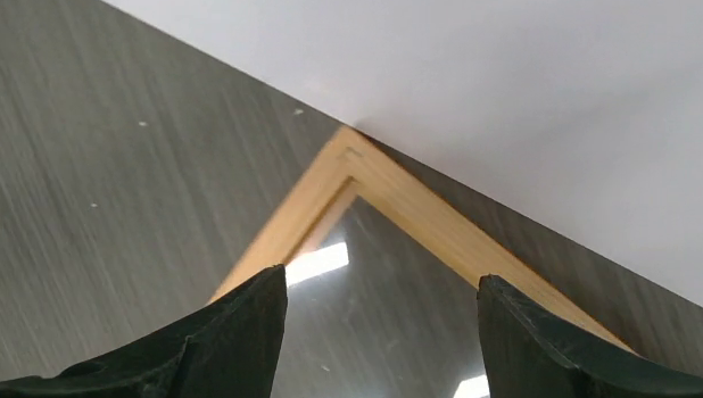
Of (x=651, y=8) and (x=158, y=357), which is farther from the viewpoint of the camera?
(x=651, y=8)

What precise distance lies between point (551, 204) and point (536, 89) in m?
0.05

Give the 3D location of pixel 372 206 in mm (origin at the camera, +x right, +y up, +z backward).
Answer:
(9, -3, -212)

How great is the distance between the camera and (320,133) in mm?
216

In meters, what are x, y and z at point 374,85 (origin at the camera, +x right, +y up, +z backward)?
(0.010, 0.047, -0.210)

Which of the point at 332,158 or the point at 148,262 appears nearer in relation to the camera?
the point at 332,158

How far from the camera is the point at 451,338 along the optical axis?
0.21 meters

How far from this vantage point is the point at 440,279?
0.685 ft

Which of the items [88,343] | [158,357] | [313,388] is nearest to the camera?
[158,357]

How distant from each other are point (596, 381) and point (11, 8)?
0.926ft

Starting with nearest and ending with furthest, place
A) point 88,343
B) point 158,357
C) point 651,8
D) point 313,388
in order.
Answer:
point 158,357 → point 651,8 → point 313,388 → point 88,343

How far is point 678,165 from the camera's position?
0.19 m

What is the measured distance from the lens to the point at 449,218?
188 millimetres

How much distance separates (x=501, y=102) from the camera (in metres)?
0.20

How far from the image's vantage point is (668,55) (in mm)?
187

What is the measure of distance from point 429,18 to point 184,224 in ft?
0.46

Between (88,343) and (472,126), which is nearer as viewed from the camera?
(472,126)

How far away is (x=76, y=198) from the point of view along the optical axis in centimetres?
24.0

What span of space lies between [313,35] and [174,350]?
160mm

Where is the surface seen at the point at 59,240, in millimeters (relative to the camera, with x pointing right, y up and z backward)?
(-138, -20, -243)

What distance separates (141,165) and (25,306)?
9.4 cm

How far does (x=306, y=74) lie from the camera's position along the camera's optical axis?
216mm

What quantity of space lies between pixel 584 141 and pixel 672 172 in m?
0.04
